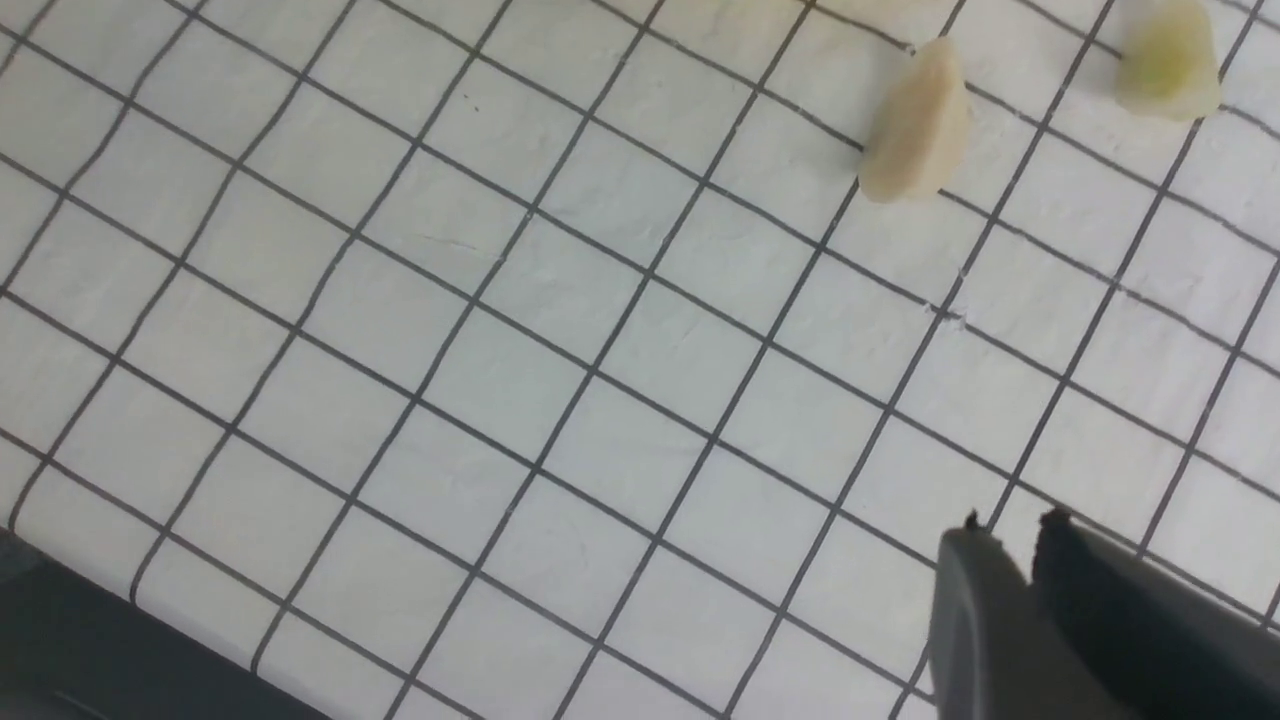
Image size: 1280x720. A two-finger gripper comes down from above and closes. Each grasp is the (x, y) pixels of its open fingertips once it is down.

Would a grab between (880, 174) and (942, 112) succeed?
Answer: No

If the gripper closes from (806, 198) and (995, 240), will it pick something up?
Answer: No

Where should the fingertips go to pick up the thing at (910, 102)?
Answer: [[878, 245], [957, 43]]

